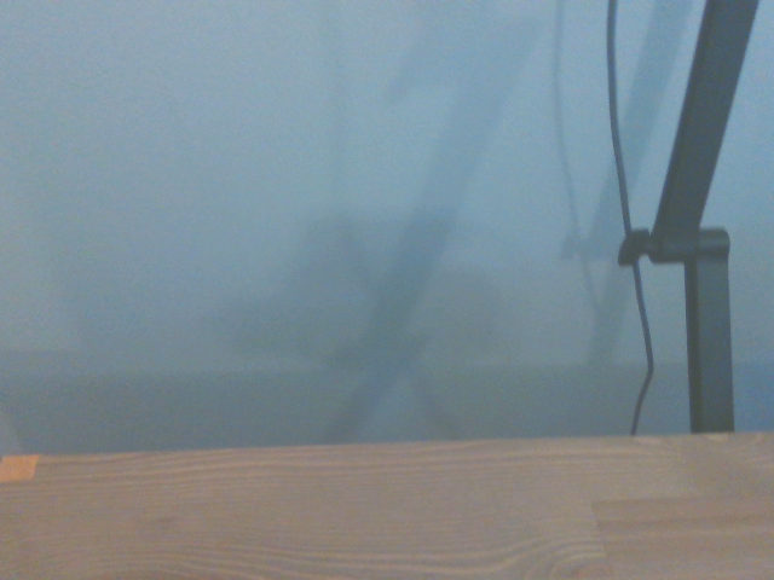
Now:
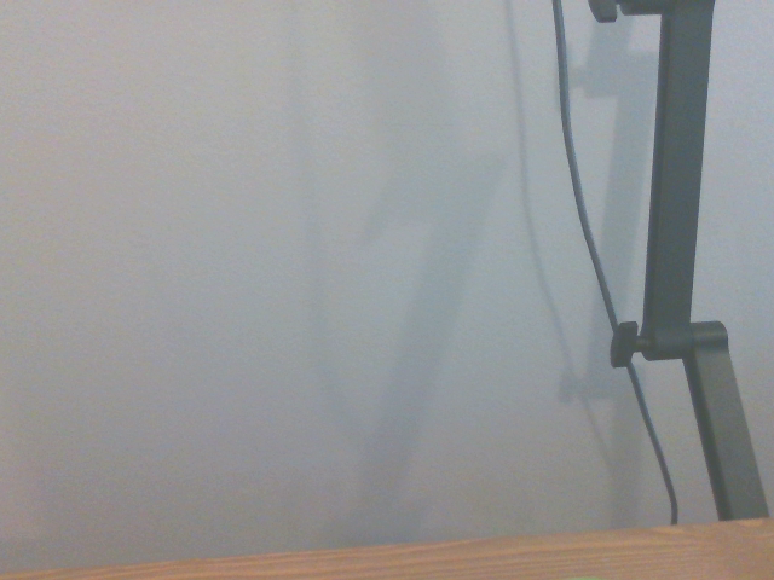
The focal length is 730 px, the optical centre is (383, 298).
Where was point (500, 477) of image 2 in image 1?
[495, 319]
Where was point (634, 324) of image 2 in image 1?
[646, 231]
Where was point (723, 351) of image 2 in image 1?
[723, 261]
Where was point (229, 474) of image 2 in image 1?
[245, 309]
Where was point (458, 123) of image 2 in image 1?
out of view
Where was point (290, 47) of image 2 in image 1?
out of view
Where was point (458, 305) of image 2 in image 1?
[474, 173]
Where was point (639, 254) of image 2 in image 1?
[661, 132]
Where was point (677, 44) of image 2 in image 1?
out of view
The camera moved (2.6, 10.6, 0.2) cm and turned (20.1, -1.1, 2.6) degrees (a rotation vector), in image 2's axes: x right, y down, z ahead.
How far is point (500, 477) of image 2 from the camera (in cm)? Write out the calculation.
Match in image 1: (495, 319)
Lens distortion: small
With the camera's turn undone = (495, 319) rotated by (-20.1, 1.1, -2.6) degrees = (526, 584)
Shift in y = 584 - 477 = 107 px
Pixels from centre = 584 - 298 = 286 px
Depth = (focal length × move down - pixels from centre × move ahead) / shift = (730 × 10.6 - 286 × 0.2) / 107 = (7738 - 57.2) / 107 = 7680.8 / 107 = 71.8 cm
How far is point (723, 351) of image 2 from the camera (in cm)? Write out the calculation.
Match in image 1: (723, 261)
Lens distortion: small
With the camera's turn undone = (723, 261) rotated by (-20.1, 1.1, -2.6) degrees = (759, 508)
Shift in y = 508 - 351 = 157 px
Pixels from centre = 508 - 298 = 210 px
Depth = (focal length × move down - pixels from centre × move ahead) / shift = (730 × 10.6 - 210 × 0.2) / 157 = (7738 - 42) / 157 = 7696 / 157 = 49.0 cm
